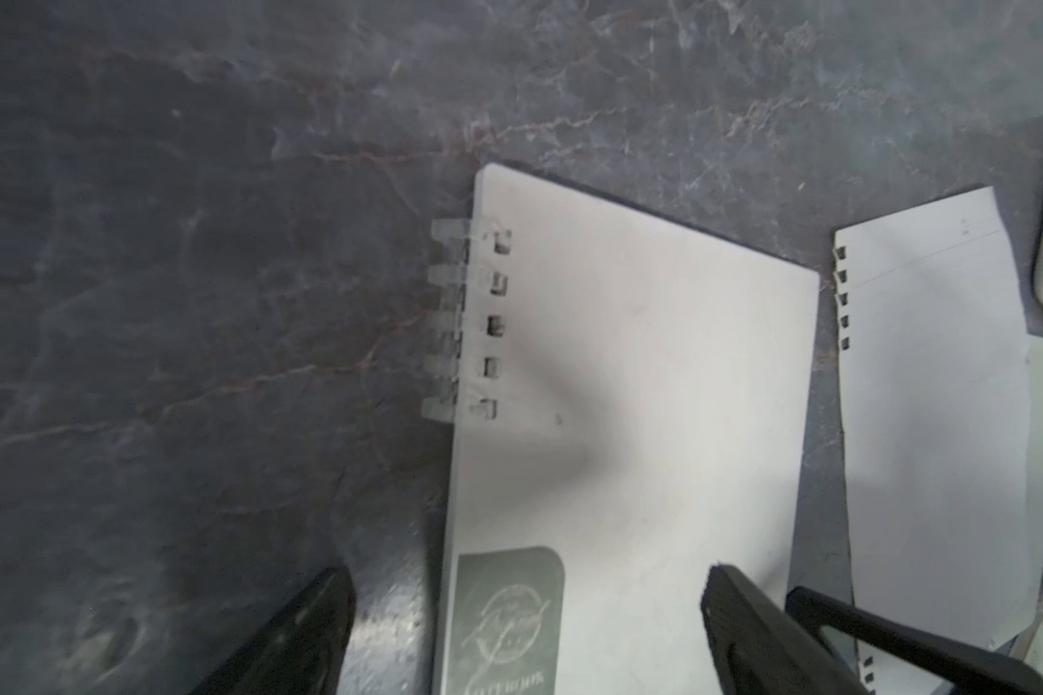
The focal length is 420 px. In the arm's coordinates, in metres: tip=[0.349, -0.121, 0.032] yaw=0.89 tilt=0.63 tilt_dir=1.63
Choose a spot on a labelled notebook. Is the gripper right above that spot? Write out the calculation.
Labelled notebook: pixel (622, 357)
Where the gripper would land: (483, 554)
Offset right in the picture ~ 0.047 m
Offset up in the picture ~ 0.050 m
Picture right, in the arm's axes = (cos(yaw), sin(yaw)) = (cos(0.89), sin(0.89)) = (0.629, 0.777)
Picture up, in the arm's axes = (-sin(yaw), cos(yaw)) = (-0.777, 0.629)
Move = offset right * picture right + offset up * picture up = 0.047 * (0.629, 0.777) + 0.050 * (-0.777, 0.629) = (-0.009, 0.068) m
Target = tip + move = (0.349, -0.121) + (-0.009, 0.068) = (0.340, -0.053) m
Length of the move = sqrt((-0.009)**2 + 0.068**2) = 0.069 m
Lined up (within 0.02 m)? 0.069 >= 0.02, so no
